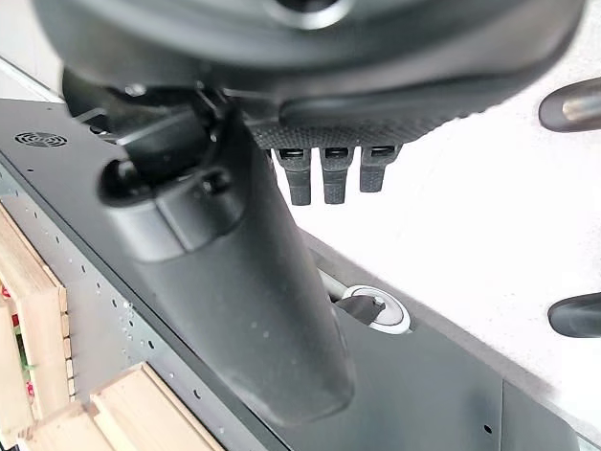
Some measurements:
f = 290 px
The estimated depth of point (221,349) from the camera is 63 millimetres.
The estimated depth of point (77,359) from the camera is 541 millimetres.
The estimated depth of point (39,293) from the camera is 492 millimetres.
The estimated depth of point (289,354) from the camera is 68 millimetres.
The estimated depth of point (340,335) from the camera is 84 millimetres.
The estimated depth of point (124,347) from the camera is 410 millimetres.
